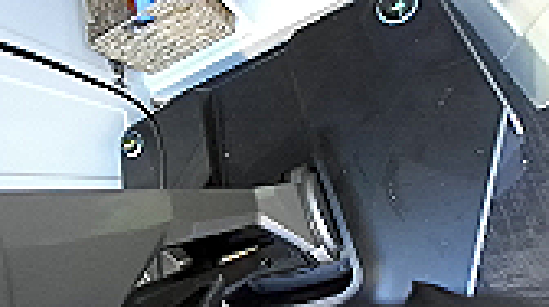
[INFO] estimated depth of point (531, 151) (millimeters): 543
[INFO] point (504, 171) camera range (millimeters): 348
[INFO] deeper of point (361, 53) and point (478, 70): point (361, 53)
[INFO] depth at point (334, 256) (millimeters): 340
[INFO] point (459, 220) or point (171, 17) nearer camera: point (459, 220)
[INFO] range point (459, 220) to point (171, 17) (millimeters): 660
